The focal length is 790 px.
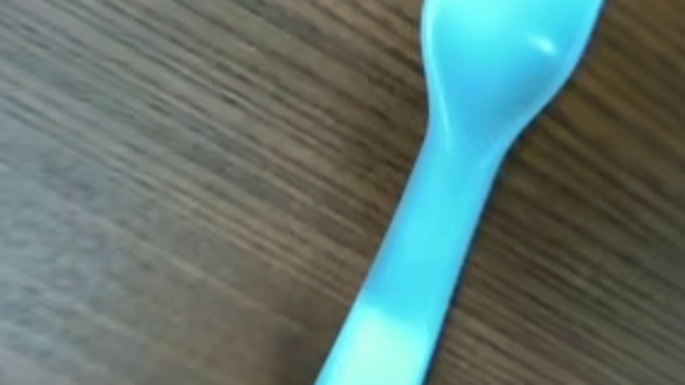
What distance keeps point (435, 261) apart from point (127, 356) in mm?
60

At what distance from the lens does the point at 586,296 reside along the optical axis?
0.139m

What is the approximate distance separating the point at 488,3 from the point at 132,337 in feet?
0.282

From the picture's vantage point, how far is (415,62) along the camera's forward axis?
12.8cm

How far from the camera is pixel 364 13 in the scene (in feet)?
0.414

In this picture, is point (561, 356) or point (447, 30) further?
point (561, 356)

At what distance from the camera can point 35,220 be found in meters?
0.141

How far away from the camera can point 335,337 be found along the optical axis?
0.144 m

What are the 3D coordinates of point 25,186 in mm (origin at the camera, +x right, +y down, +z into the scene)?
(-55, -1, 139)

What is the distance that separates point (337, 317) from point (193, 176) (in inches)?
1.40

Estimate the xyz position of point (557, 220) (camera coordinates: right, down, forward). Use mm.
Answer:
(37, 5, 135)

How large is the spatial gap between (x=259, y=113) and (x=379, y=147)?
21mm

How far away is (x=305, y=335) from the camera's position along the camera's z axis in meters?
0.144

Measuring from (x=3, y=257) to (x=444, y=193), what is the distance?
7.9cm

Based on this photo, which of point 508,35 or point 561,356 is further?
point 561,356

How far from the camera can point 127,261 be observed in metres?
0.142

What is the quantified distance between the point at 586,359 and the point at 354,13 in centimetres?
7.4

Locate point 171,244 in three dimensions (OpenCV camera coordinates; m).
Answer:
(-0.030, 0.009, 0.141)

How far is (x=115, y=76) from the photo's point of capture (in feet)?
0.434

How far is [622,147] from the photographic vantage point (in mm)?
130
